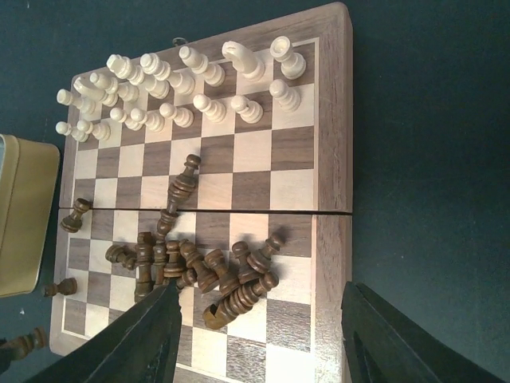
Would you say the board located at (x=288, y=339) is less than 9.9cm from the gripper's fingertips? True or false? -> False
How close are the fingertips to the dark brown wooden pawn located at (x=72, y=223), distance-wise? -> 26.0cm
